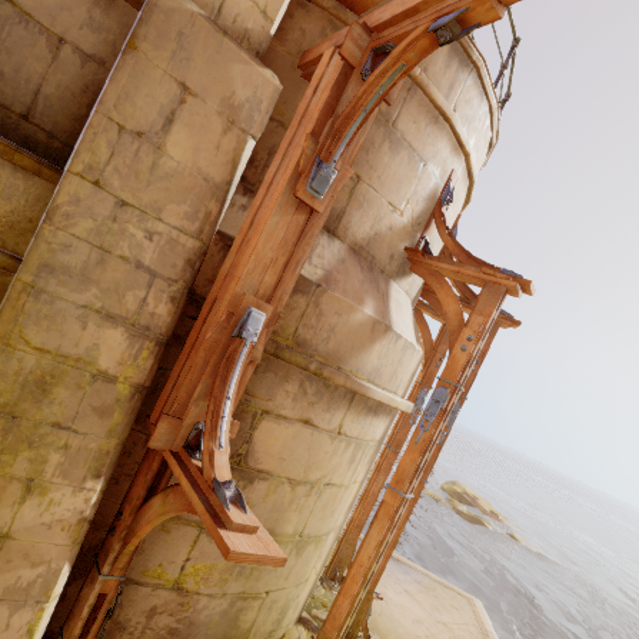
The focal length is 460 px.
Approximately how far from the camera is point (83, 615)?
3.32m

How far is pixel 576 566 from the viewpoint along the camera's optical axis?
1329 inches

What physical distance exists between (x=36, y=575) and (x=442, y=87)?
5644mm

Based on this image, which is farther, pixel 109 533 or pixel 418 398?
pixel 418 398

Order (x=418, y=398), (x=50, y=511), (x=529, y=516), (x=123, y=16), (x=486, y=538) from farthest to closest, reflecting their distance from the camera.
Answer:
(x=529, y=516)
(x=486, y=538)
(x=418, y=398)
(x=123, y=16)
(x=50, y=511)

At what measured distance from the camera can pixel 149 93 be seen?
3.16 m

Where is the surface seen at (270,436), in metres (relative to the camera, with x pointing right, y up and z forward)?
(-0.45, -1.08, 4.12)

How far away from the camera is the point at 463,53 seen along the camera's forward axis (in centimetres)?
505

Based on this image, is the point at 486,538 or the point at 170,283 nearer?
the point at 170,283

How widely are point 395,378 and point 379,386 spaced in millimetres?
294

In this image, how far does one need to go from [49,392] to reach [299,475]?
2436 millimetres

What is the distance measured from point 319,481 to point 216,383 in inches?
81.6

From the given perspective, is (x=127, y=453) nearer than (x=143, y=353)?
No

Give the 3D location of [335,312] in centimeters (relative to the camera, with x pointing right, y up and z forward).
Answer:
(14, 6, 424)

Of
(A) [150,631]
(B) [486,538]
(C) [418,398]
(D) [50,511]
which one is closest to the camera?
(D) [50,511]

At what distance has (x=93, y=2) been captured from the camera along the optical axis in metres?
3.23

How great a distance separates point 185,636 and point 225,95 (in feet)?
15.3

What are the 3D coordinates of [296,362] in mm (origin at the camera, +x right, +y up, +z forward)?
(-208, -386, 4005)

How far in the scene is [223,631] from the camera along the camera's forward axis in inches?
169

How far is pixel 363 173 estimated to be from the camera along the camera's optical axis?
4.63 m

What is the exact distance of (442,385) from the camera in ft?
15.6

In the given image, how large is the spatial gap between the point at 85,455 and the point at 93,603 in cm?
127

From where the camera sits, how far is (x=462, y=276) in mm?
5100
